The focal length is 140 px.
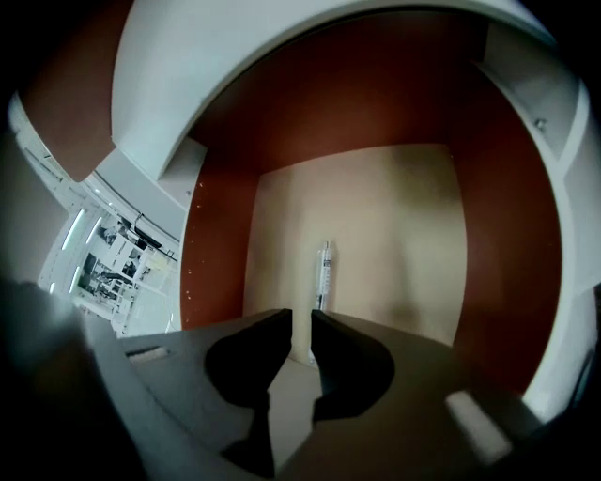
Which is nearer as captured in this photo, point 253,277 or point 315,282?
point 315,282

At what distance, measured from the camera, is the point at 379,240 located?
13.0 centimetres

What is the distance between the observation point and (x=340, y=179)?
0.161 meters

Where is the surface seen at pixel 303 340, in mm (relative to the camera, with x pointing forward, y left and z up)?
(149, -3, -122)

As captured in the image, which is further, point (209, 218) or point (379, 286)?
point (209, 218)

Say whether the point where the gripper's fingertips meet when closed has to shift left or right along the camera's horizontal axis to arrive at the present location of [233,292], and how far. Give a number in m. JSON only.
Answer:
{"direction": "left", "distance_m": 0.093}

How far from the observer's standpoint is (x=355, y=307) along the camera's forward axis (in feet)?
0.426

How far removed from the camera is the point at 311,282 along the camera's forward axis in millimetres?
156

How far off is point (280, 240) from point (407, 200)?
0.511ft

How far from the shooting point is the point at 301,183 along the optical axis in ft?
0.612

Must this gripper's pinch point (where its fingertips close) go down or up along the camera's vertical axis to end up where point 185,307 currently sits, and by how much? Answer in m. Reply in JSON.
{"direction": "down", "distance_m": 0.027}

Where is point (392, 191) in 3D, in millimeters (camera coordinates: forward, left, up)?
(131, -96, 51)

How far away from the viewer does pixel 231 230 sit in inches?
7.43

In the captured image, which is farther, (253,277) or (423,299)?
(253,277)

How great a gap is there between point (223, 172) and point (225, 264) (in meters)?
0.128

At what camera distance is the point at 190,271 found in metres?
0.139

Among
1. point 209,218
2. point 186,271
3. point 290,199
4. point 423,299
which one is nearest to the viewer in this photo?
point 423,299

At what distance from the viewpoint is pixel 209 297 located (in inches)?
6.21

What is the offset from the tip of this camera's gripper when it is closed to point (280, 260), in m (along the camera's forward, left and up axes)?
(0.076, 0.020, 0.025)

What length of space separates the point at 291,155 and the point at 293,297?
18.6 centimetres

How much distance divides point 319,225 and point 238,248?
12.3 cm

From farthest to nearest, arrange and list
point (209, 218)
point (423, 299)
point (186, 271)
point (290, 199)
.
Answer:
point (290, 199) → point (209, 218) → point (186, 271) → point (423, 299)

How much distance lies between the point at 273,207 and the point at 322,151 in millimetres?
102

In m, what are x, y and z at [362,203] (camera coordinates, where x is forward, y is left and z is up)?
(0.145, -0.066, 0.039)

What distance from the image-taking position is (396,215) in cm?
12.5

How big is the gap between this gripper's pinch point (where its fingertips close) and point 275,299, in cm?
7.8

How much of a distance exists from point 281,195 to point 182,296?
18.3 centimetres
